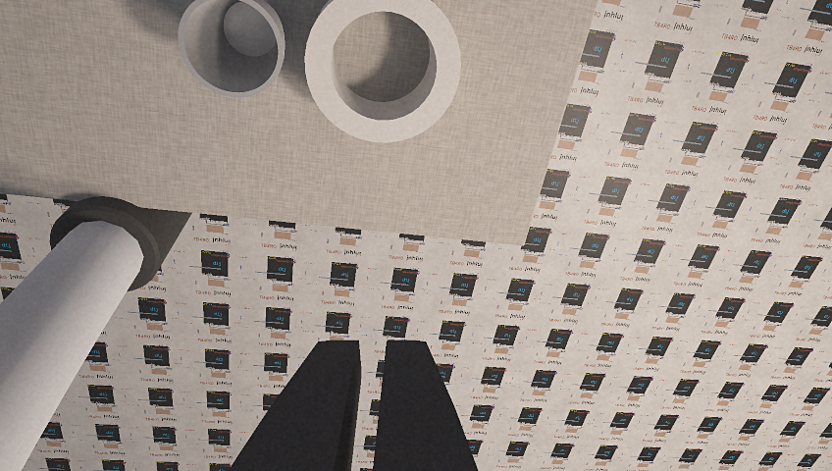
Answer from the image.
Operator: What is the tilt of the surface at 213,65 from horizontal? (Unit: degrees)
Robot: 83°.
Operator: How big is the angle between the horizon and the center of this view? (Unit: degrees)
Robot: 60°.
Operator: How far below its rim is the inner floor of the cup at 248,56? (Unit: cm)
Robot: 6.8 cm.
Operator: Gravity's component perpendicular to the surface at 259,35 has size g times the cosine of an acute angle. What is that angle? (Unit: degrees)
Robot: 0°.
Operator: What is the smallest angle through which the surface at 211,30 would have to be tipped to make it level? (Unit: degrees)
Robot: 80°.
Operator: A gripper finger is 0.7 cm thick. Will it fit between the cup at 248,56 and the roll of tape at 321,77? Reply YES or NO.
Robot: YES.
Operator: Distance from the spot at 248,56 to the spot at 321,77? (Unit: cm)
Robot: 7.2 cm.
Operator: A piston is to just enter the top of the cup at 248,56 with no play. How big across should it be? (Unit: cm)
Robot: 5.8 cm.
